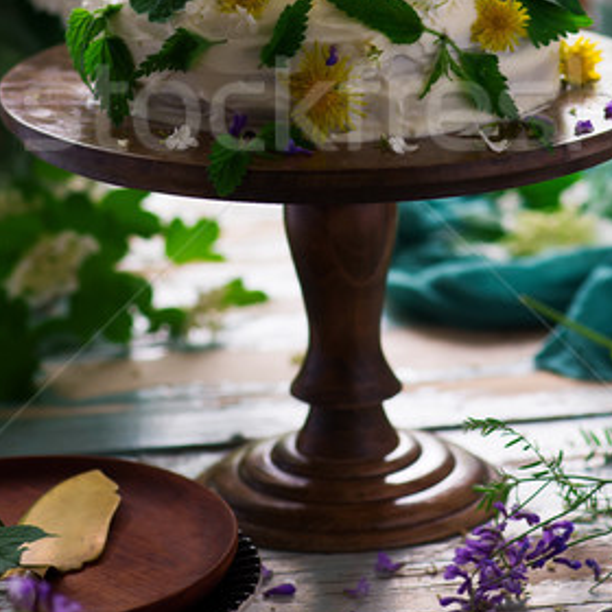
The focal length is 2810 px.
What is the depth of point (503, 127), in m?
1.219
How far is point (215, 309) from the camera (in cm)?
155.4
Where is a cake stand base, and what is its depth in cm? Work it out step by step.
Pixel: (352, 495)
Edge pixels: (210, 488), (477, 495)
Size in the image = √((477 − 210)² + (495 − 488)²) = 267 px
Physical size ≈ 12.5 cm
Distance from the camera = focal length × physical size ÷ size in the image = 2810 × 12.5 ÷ 267 = 131.6 cm
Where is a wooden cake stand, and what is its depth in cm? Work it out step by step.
Pixel: (339, 289)
Edge pixels: (64, 53), (457, 532)
Size in the image = √((457 − 64)² + (532 − 53)²) = 620 px
Physical size ≈ 28.9 cm
Distance from the camera = focal length × physical size ÷ size in the image = 2810 × 28.9 ÷ 620 = 131.0 cm
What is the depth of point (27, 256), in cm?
152.9
